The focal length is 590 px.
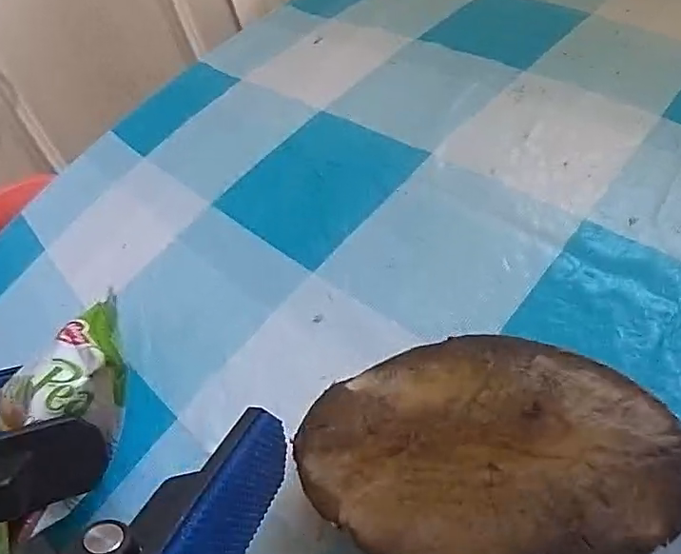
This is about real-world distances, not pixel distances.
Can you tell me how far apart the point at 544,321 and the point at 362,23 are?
0.595 feet

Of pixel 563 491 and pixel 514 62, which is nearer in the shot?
pixel 563 491

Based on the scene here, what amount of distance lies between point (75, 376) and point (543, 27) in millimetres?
217

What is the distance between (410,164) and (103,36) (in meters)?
0.632

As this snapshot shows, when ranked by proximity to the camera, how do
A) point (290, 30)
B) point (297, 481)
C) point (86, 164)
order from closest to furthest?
point (297, 481), point (86, 164), point (290, 30)

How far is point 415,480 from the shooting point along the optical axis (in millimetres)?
105

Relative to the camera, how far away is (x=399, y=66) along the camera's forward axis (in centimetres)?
22.7

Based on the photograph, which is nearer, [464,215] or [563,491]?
[563,491]

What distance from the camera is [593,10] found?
0.223 meters

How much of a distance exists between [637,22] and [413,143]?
119 millimetres

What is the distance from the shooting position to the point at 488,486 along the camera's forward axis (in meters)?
0.098

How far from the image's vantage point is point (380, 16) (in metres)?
0.260

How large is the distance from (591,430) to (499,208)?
8.5 cm

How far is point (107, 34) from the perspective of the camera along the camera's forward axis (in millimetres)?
661

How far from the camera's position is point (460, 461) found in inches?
4.07

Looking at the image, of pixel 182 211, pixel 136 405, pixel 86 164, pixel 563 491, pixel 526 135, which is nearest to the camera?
pixel 563 491

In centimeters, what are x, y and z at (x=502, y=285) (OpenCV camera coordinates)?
(4.2, 0.2, 15.0)

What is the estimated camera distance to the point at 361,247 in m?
0.173

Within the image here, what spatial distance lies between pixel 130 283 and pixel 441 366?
0.394 ft

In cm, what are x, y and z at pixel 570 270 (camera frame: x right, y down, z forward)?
(6.0, -0.1, 14.7)

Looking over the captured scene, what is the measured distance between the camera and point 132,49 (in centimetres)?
69.7

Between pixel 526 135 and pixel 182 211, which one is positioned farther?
pixel 182 211

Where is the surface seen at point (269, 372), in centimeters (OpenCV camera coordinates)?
(-2.0, 2.5, 15.5)
